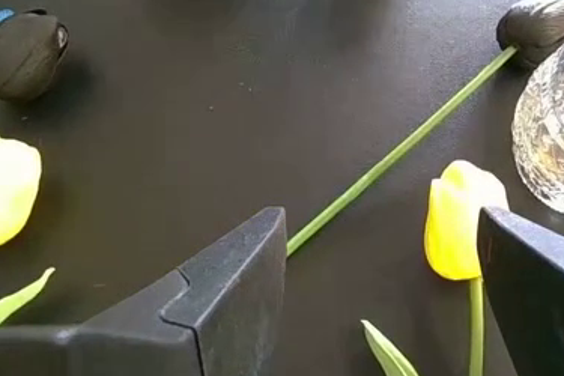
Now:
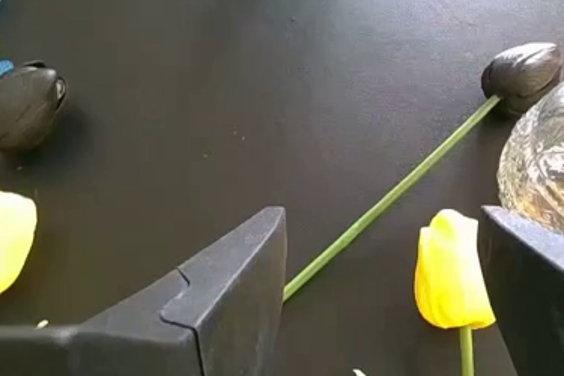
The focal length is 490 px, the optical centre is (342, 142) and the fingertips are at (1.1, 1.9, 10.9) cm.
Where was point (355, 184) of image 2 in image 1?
[365, 134]
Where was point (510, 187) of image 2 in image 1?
[525, 138]
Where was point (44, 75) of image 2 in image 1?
[45, 23]
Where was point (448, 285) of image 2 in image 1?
[459, 236]
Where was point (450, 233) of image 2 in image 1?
[462, 184]
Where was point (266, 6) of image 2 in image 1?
out of view
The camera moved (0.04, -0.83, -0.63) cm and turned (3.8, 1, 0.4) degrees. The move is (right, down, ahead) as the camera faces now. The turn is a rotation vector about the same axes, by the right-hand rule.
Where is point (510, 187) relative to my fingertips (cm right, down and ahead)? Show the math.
In image 1: (525, 138)
Lens distortion: small
With the camera's turn undone = (525, 138) rotated by (-3.8, -1, -0.4) degrees = (516, 169)
Disparity in y = 169 − 187 = -18 px
Pixels from centre = 169 − 142 = 27 px
Depth = (focal length × move down − pixels from centre × move ahead) / disparity = (490 × (-0.83) − 27 × (-0.63)) / (-18) = (-406.7 − (-17.01)) / (-18) = -389.69 / (-18) = 21.6 cm
Right of the camera = (x − centre x) × depth / focal length = (510 − 342) × 21.6 / 490 = 7.4 cm
Down from the camera = (y − centre y) × depth / focal length = (187 − 142) × 21.6 / 490 = 2.0 cm
From the fingertips = (right, down, depth) − fingertips = (7.4, 2.0, 21.6) − (1.1, 1.9, 10.9) = (6.3, 0.1, 10.7) cm
Between the fingers? no
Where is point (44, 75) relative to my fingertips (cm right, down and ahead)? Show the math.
In image 1: (45, 23)
Lens distortion: small, but the shift is too small to rely on once the turn is undone
Estimated depth ≈ 23.2 cm
Right of the camera ≈ -14.3 cm
Down from the camera ≈ -3.2 cm
From the fingertips = (right, down, depth) − fingertips = (-14.3, -3.2, 23.2) − (1.1, 1.9, 10.9) = (-15.4, -5.1, 12.3) cm
Between the fingers? no
